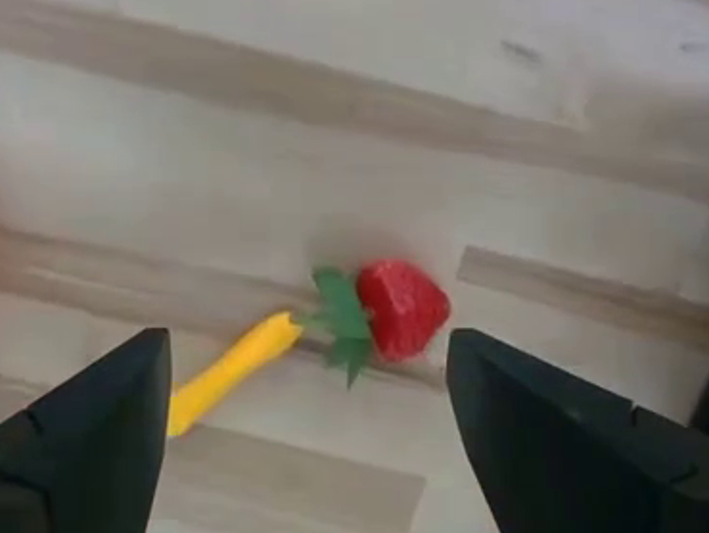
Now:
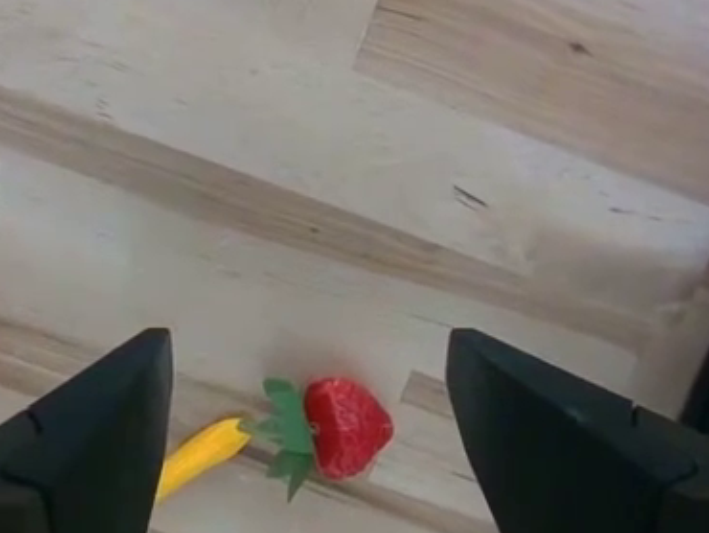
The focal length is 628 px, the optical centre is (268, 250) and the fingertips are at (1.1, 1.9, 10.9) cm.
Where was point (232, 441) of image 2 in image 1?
[285, 335]
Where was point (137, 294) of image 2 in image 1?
[173, 196]
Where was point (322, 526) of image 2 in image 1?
[384, 411]
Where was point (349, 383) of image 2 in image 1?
[402, 264]
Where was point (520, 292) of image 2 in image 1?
[581, 151]
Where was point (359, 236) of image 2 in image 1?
[400, 108]
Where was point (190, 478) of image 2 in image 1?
[246, 375]
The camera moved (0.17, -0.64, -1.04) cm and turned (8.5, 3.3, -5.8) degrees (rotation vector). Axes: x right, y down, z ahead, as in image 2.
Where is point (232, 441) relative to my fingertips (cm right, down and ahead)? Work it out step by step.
Same point in image 1: (285, 335)
Lens distortion: small
With the camera's turn undone = (285, 335) rotated by (-8.5, -3.3, 5.8) degrees = (235, 432)
Disparity in y = 432 - 441 = -9 px, too small to triangulate
Depth by eye ≈ 21.3 cm
Right of the camera = (x - centre x) * depth / focal length = (232 - 268) * 21.3 / 628 = -1.2 cm
Down from the camera = (y - centre y) * depth / focal length = (441 - 250) * 21.3 / 628 = 6.5 cm
From the fingertips = (right, down, depth) - fingertips = (-1.2, 6.5, 21.3) - (1.1, 1.9, 10.9) = (-2.3, 4.6, 10.4) cm
Would the fingertips close on that exact spot? no
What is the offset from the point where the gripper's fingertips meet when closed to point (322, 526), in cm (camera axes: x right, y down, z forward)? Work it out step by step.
Same point in image 1: (384, 411)
Lens distortion: small
With the camera's turn undone = (384, 411) rotated by (-8.5, -3.3, 5.8) degrees = (330, 523)
Disparity in x = 330 - 322 = 8 px, too small to triangulate
Depth by eye ≈ 22.6 cm
Right of the camera = (x - centre x) * depth / focal length = (322 - 268) * 22.6 / 628 = 1.9 cm
Down from the camera = (y - centre y) * depth / focal length = (526 - 250) * 22.6 / 628 = 9.9 cm
From the fingertips = (right, down, depth) - fingertips = (1.9, 9.9, 22.6) - (1.1, 1.9, 10.9) = (0.8, 8.0, 11.7) cm
Would the fingertips close on that exact spot? no
